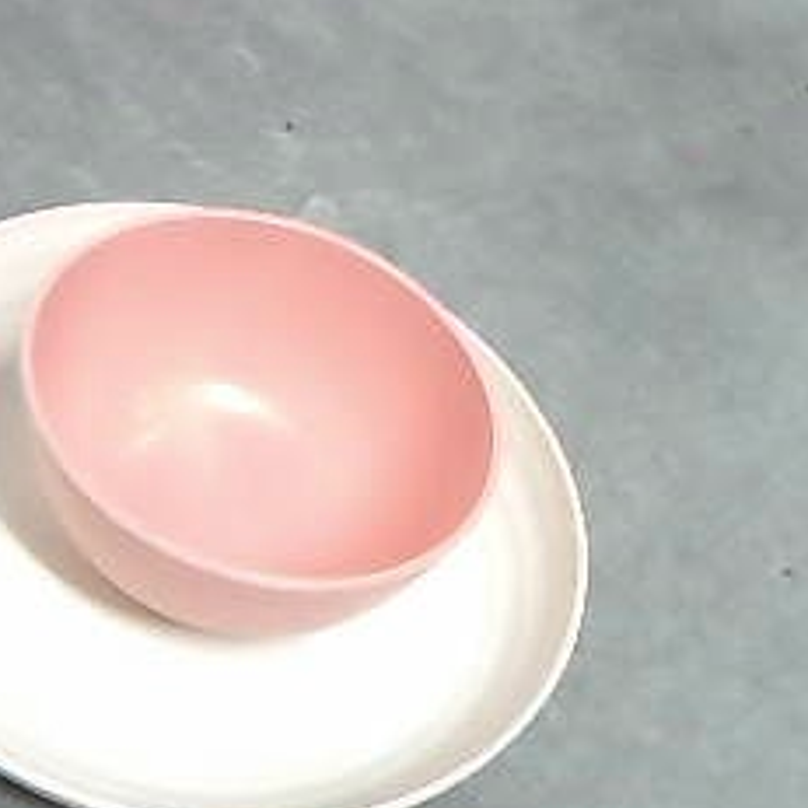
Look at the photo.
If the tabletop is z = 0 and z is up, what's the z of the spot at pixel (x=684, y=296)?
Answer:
~0.0 centimeters
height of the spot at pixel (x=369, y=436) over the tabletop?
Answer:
~2.2 centimeters
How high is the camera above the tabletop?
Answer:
~34.1 centimeters
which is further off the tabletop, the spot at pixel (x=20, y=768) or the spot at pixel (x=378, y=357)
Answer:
the spot at pixel (x=378, y=357)
